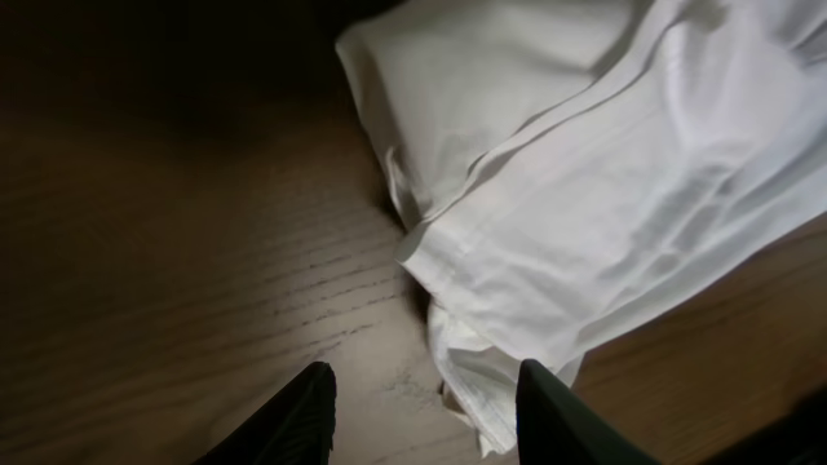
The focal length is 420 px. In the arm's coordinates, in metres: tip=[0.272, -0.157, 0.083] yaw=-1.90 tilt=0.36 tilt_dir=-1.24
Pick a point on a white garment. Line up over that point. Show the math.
White garment: pixel (598, 129)
Where the gripper would land: (353, 262)
Gap right in the image ≈ 0.084 m
Gap up in the image ≈ 0.057 m
Image right, in the arm's axes = (cos(yaw), sin(yaw)) = (cos(-1.90), sin(-1.90)) = (-0.323, -0.946)
Image up, in the arm's axes = (-sin(yaw), cos(yaw)) = (0.946, -0.323)
Move = gap right · image right + gap up · image up = 0.084 · (-0.323, -0.946) + 0.057 · (0.946, -0.323) = (0.027, -0.098) m
Target = tip + move = (0.272, -0.157) + (0.027, -0.098) = (0.299, -0.255) m
Length of the move = √(0.027² + (-0.098)²) = 0.102 m
Lined up to begin with (within 0.02 m)? 0.102 ≥ 0.02, so no
